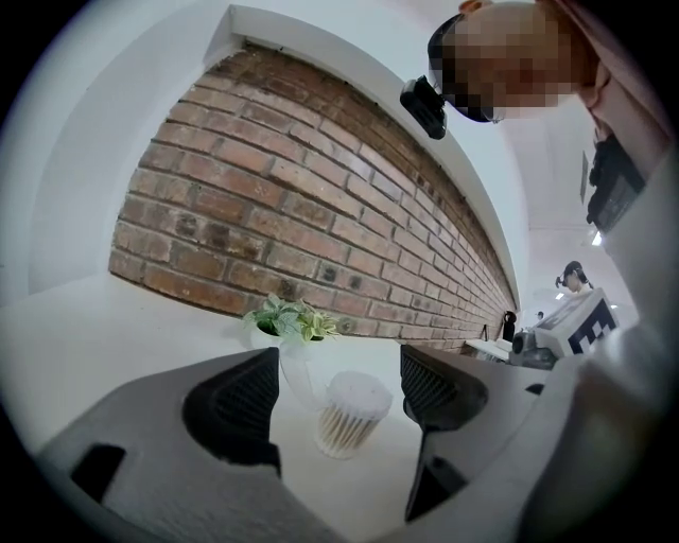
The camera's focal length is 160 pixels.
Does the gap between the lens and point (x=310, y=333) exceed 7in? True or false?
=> true
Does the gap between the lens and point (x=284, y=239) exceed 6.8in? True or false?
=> true
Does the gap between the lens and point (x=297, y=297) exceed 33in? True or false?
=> false
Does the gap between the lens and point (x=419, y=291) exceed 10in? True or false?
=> true
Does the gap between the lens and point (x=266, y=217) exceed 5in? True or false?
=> true
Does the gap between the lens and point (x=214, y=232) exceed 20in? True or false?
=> false
